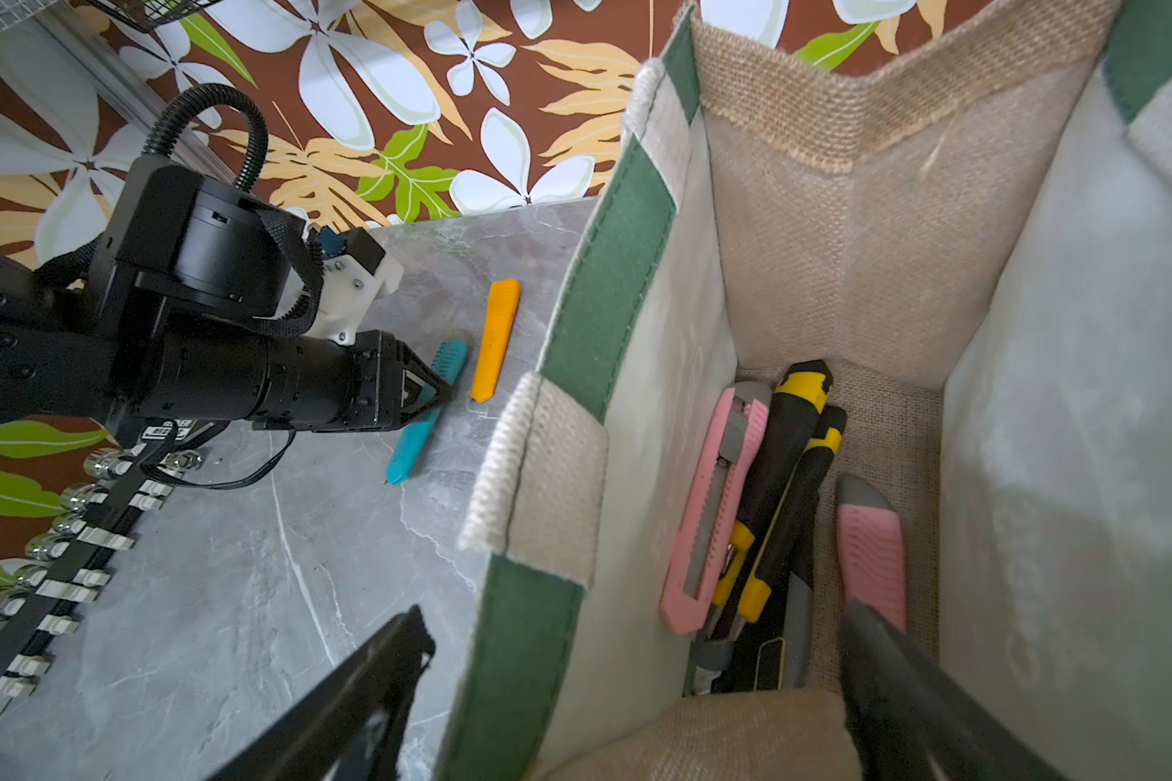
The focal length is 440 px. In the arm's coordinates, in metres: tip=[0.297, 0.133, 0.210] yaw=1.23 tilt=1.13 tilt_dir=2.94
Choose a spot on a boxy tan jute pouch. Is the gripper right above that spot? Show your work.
Boxy tan jute pouch: at (610, 267)
Going straight down, the gripper lands at: (717, 704)
Offset right in the image: about 0.000 m
Offset up in the image: about 0.096 m
Image right, in the arm's axes = (cos(yaw), sin(yaw)) = (cos(1.23), sin(1.23)) = (0.334, 0.942)
Image up, in the arm's axes = (-sin(yaw), cos(yaw)) = (-0.942, 0.334)
Move = offset right * image right + offset up * image up = 0.000 * (0.334, 0.942) + 0.096 * (-0.942, 0.334) = (-0.090, 0.032) m
Target = tip + move = (0.297, 0.133) + (-0.090, 0.032) = (0.207, 0.165) m
Distance to move = sqrt((-0.090)^2 + 0.032^2) = 0.096 m
Lined up (within 0.02 m)? 0.096 >= 0.02, so no
